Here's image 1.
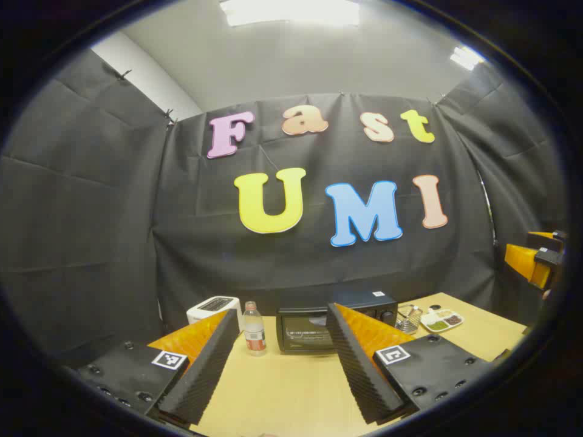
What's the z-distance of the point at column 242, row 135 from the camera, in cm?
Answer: 106.9 centimetres
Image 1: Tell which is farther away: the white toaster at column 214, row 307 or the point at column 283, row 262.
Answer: the point at column 283, row 262
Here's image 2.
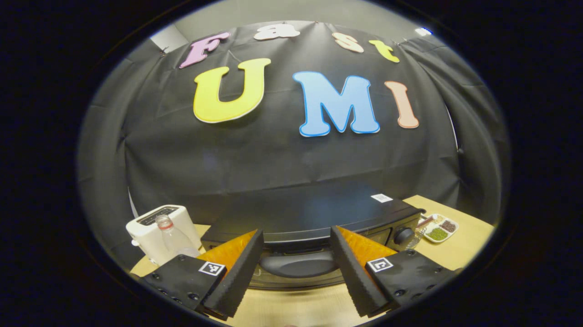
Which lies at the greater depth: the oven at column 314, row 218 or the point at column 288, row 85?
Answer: the point at column 288, row 85
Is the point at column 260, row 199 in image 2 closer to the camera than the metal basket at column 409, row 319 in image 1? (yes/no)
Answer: yes
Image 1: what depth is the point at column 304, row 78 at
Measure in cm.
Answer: 180.7 centimetres
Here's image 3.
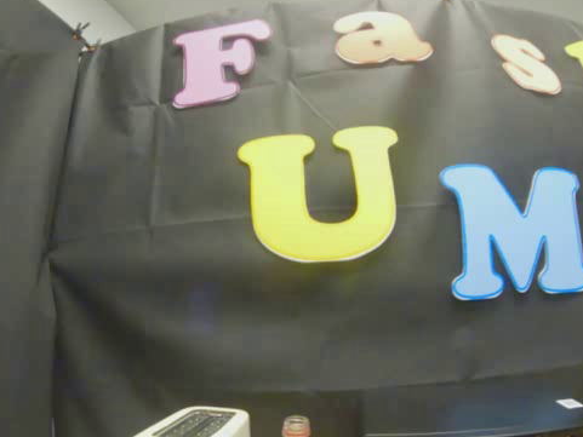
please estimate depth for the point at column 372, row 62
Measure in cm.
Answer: 98.7 centimetres
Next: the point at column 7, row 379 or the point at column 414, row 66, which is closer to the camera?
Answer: the point at column 7, row 379
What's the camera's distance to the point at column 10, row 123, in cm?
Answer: 78.2 centimetres
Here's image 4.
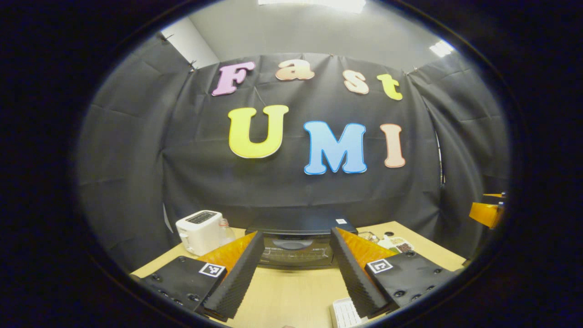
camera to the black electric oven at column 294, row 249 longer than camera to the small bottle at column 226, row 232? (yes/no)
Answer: no
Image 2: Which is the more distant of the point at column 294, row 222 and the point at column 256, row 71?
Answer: the point at column 256, row 71
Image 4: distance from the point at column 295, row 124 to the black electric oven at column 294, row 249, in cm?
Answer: 70.4 centimetres
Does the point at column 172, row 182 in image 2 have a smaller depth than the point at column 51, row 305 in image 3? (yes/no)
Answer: yes
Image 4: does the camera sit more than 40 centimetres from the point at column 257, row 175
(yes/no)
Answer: yes
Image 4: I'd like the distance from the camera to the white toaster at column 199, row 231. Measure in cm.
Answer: 42.5 centimetres
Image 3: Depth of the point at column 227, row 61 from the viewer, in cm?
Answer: 108.3 centimetres
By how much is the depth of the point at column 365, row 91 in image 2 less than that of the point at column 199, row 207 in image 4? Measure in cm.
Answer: 22.1 centimetres
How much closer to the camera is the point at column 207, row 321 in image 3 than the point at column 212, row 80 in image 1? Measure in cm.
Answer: 93.5 centimetres
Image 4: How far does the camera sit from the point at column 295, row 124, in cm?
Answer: 80.0 centimetres
